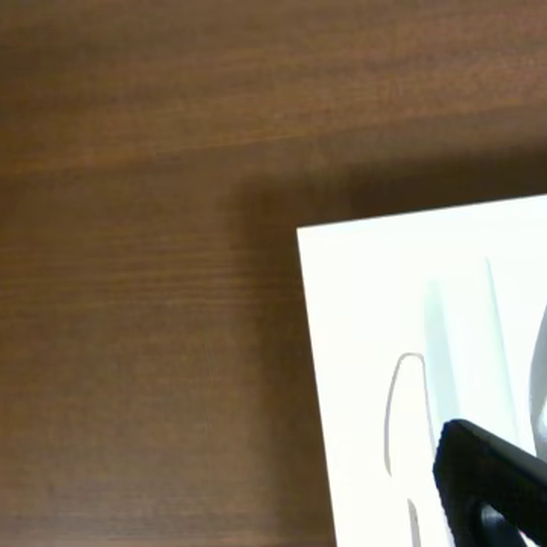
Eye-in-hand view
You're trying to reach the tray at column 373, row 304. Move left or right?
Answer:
Right
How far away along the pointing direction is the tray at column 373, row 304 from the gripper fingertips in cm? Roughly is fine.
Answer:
19 cm
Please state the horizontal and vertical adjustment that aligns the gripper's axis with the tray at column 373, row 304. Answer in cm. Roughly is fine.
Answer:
10 cm to the right, 7 cm down
